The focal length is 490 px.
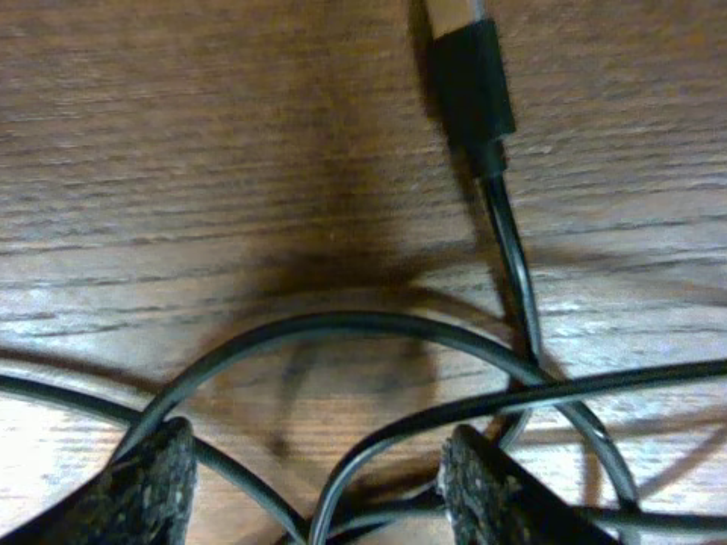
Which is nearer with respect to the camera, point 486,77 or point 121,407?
point 486,77

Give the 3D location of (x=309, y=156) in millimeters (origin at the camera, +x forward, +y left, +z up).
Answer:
(81, 9, 19)

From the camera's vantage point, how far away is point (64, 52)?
0.07m

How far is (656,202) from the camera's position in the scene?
88mm

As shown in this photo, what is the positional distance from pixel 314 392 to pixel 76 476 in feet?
0.20

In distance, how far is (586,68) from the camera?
3.08 inches

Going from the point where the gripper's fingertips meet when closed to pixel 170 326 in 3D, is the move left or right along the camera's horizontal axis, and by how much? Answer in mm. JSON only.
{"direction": "left", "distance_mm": 30}

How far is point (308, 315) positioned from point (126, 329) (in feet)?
0.12

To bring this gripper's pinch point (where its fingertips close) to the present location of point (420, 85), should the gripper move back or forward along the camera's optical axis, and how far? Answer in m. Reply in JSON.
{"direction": "back", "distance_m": 0.017}

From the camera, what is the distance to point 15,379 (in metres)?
0.10

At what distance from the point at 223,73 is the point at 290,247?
0.101ft

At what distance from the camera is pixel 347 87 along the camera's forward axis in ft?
0.25

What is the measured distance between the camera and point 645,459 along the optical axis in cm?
11.3

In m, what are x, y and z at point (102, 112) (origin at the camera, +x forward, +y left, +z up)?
(0.077, 0.042, 0.026)

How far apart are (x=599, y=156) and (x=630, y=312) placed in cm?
3.2

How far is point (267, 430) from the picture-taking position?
105 mm

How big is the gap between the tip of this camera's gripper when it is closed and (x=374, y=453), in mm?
15

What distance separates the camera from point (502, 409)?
0.10 meters

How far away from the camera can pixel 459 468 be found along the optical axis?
0.09m

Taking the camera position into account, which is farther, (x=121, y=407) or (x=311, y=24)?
(x=121, y=407)

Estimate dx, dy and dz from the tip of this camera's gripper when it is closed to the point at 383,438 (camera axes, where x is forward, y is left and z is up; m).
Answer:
(0.010, -0.011, -0.001)

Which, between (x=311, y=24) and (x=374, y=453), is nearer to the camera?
(x=311, y=24)

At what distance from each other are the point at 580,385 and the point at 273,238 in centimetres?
6.7

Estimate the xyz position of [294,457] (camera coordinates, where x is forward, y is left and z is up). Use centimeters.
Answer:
(10.9, 1.6, -4.2)

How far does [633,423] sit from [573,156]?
6.2 cm
